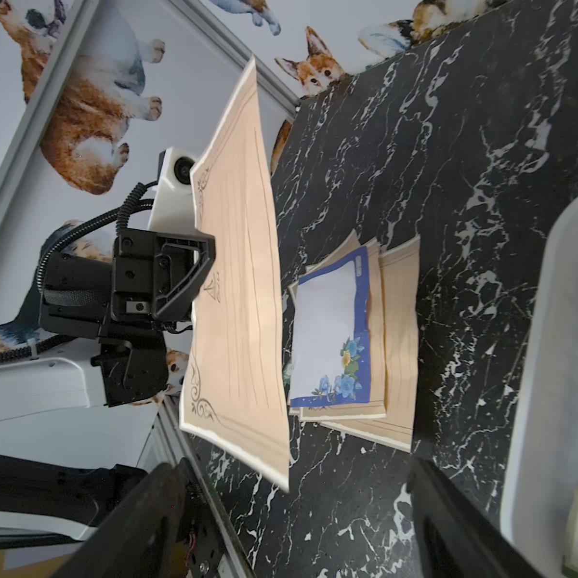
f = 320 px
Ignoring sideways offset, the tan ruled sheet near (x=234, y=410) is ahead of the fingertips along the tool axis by 3.0in.
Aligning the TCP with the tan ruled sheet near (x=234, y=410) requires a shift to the left.
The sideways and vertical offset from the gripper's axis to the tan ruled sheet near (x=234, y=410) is 1.5in to the left and 2.1in down.
